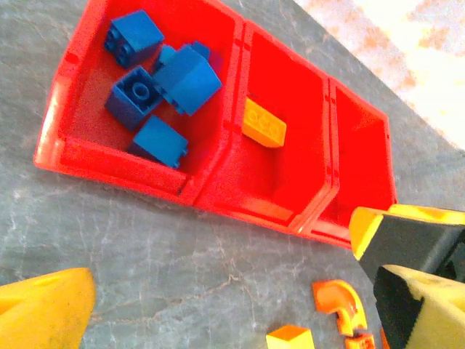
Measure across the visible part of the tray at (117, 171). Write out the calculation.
Physical span: about 18.5 cm
Opposite edges: (206, 210), (255, 24)
Span in the image = sqrt((255 - 206)^2 + (210 - 24)^2) = 192 px
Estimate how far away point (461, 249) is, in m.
0.148
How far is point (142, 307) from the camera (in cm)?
23.1
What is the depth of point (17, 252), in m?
0.196
